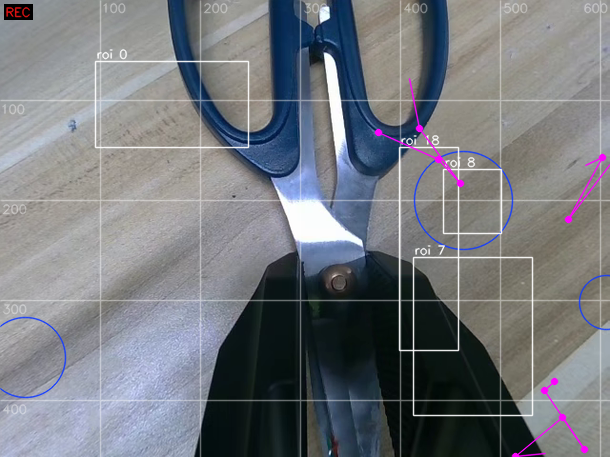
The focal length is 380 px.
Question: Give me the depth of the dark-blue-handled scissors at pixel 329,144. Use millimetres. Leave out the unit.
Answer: 111

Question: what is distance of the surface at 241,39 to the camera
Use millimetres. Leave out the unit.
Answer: 117

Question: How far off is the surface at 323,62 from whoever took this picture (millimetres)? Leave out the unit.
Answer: 115

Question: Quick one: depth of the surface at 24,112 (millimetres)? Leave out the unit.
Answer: 112

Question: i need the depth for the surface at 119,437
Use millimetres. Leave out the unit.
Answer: 98

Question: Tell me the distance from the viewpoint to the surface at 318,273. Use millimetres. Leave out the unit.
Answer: 98

